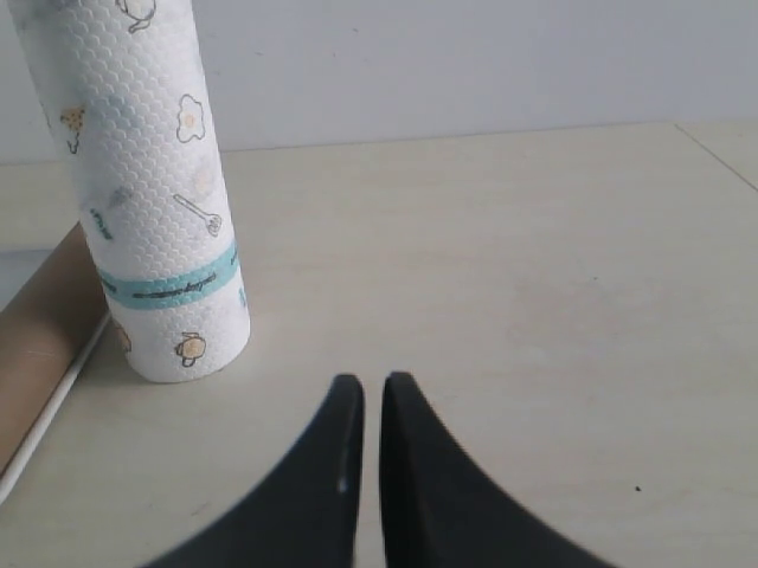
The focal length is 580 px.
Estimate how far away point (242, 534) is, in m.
0.064
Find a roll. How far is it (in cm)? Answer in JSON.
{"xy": [143, 188], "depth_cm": 30.1}
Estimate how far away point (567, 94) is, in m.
0.656
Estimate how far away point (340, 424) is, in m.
0.094
